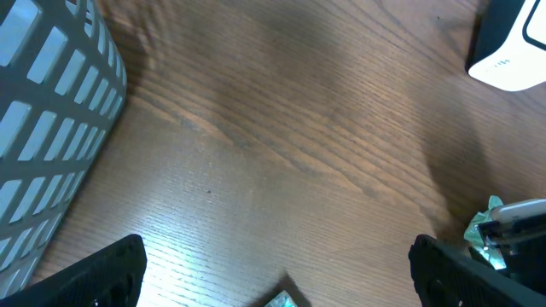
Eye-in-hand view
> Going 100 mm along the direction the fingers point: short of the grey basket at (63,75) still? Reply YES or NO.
NO
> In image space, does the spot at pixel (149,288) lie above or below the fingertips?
below
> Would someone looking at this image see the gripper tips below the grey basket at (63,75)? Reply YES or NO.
YES
